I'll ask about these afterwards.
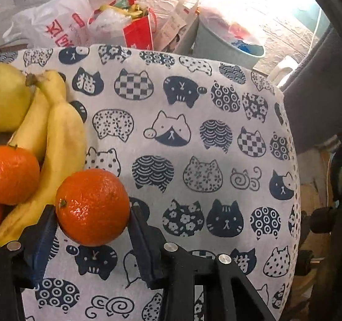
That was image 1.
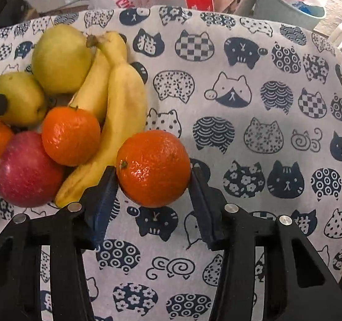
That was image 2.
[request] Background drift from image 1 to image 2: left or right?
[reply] right
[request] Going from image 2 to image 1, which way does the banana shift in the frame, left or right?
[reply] left
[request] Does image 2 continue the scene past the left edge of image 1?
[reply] yes
